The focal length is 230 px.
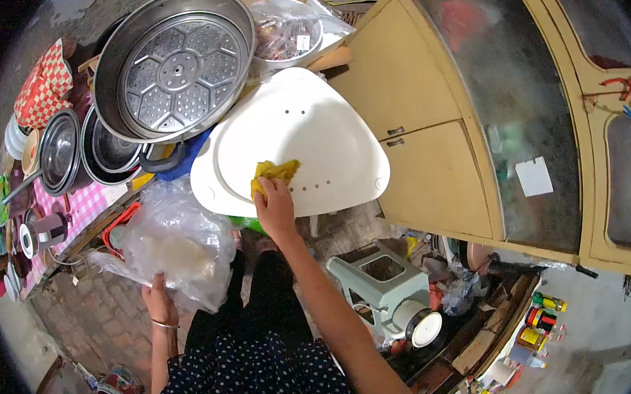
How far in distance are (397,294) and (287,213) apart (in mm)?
715

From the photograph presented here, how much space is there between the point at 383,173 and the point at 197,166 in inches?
17.38

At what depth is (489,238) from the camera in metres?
0.627

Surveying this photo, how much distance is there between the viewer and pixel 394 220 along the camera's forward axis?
48.36 inches

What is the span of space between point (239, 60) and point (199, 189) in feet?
0.943

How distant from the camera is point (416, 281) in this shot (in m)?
0.915

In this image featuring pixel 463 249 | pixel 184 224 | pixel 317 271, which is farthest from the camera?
pixel 463 249

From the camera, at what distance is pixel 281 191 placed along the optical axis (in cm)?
45.3

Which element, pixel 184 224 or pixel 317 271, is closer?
pixel 317 271

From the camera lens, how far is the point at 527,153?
0.402 metres

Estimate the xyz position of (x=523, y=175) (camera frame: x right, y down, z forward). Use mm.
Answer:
(553, -66, 428)

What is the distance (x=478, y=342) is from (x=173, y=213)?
4.411 ft

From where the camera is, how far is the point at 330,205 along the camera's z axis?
0.569 m

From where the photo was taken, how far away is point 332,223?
1.221m

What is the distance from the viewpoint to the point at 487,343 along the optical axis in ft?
2.308

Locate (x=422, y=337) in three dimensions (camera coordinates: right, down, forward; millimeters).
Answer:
(438, 588, 756)

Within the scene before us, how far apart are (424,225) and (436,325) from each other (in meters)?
0.475

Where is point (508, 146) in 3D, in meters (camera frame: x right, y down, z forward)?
(0.518, -0.146, 0.451)

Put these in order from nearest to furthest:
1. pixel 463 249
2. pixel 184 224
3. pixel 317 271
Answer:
pixel 317 271, pixel 184 224, pixel 463 249

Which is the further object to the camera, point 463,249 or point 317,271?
point 463,249

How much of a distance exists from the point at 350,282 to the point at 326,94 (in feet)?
2.849

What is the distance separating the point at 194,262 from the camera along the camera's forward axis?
425 millimetres
